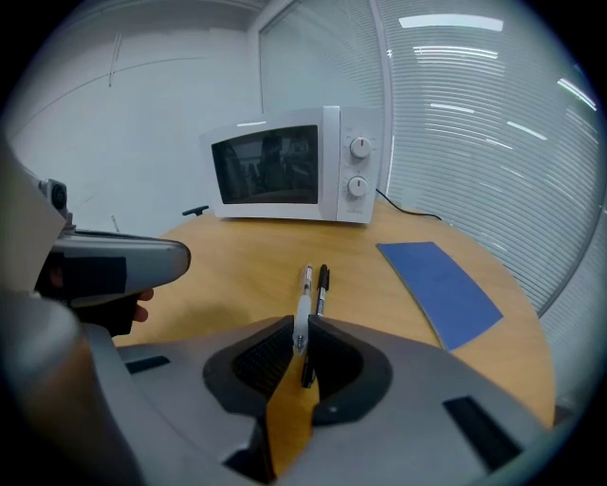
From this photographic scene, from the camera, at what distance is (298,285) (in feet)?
0.610

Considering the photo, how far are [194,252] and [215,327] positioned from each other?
7.91 inches

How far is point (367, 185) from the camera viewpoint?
0.839 ft

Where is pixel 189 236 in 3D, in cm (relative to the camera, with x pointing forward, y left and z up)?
(33.3, 31.5, 2.0)

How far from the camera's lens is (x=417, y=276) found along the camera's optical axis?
18.0cm

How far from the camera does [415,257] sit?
220 millimetres

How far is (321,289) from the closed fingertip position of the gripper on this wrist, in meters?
0.065

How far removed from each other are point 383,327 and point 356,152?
0.904 ft

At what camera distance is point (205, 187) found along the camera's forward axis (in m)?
1.113

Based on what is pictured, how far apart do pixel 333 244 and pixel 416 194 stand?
463 mm

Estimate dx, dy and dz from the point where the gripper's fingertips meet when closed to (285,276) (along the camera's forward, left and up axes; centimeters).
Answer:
(9.4, 2.0, 0.6)

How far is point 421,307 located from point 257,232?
0.335 metres

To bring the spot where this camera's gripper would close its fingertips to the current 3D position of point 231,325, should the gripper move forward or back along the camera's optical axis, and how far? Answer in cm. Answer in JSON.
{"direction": "forward", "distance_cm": 2.8}

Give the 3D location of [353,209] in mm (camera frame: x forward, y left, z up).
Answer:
(301, -108, 76)

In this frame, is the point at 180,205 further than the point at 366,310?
Yes

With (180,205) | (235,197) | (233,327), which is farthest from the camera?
(180,205)

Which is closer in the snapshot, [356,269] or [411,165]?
[356,269]

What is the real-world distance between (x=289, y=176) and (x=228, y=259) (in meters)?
0.211

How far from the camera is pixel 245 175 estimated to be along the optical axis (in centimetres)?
31.0

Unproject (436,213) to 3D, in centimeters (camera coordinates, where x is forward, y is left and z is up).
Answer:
(49.2, -58.5, 13.7)

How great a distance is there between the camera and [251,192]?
0.330 meters

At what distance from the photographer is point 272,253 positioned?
0.822 ft

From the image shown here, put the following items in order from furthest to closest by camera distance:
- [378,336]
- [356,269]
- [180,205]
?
[180,205] → [356,269] → [378,336]

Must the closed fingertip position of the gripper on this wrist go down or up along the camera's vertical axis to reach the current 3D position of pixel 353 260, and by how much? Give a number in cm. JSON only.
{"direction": "up", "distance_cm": 2.6}

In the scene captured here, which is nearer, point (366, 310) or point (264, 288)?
point (366, 310)

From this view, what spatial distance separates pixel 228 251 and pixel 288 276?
0.478 ft

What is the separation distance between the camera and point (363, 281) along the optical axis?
18.6 centimetres
